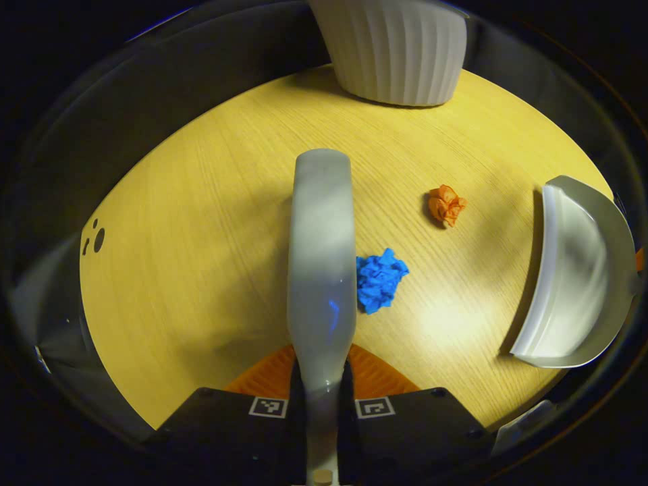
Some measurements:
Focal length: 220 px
Prompt: Can you tell how far pixel [245, 397] is from the camera in mm? Return JSON.
Response: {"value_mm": 59}

Prompt: Can you tell how far pixel [314, 316] is from the camera in mm? Return JSON.
Response: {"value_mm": 89}

Prompt: Can you tell how far pixel [272, 387] is from the camera in mm? Return JSON.
Response: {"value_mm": 74}

